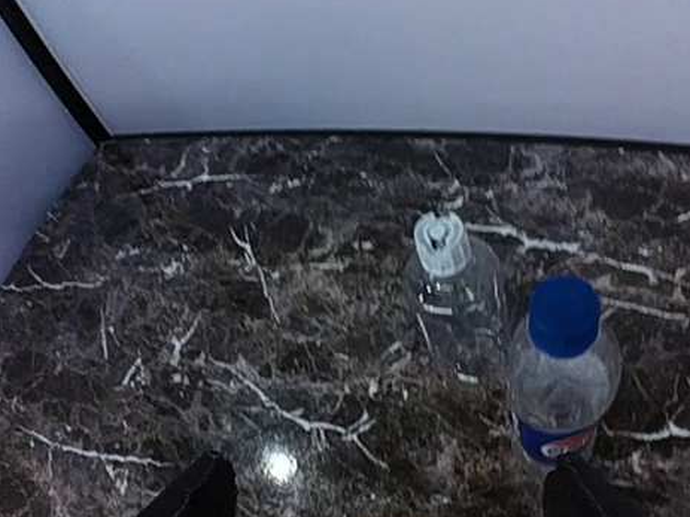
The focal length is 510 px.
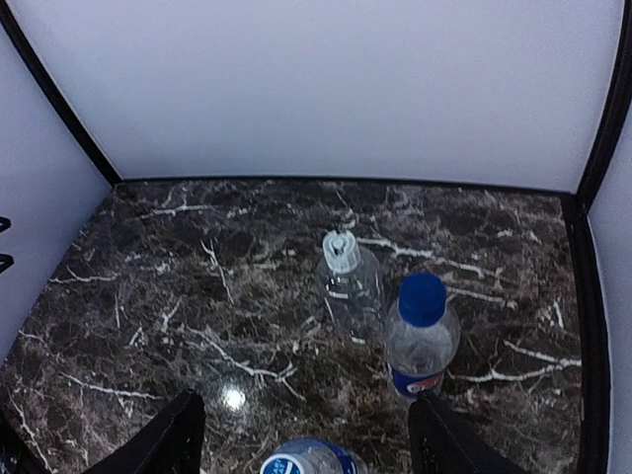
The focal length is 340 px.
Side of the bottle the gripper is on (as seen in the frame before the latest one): left
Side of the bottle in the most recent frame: right.
